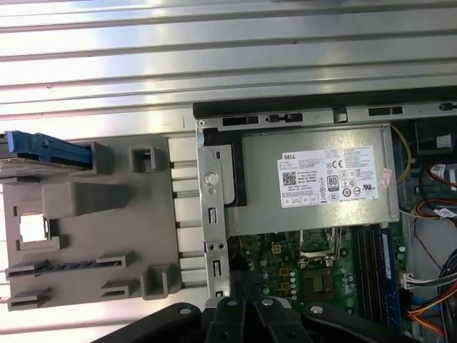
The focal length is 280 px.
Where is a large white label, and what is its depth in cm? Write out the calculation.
Location: (332, 175)
Edges: (279, 180), (374, 172)
Size in the image = sqrt((374 - 279)^2 + (180 - 172)^2) = 95 px
Real size ≈ 7.6 cm
Distance = focal length * real size / size in the image = 280 * 7.6 / 95 = 22.4 cm
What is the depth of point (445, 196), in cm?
32.8
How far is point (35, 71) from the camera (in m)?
0.378
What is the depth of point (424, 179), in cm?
32.7
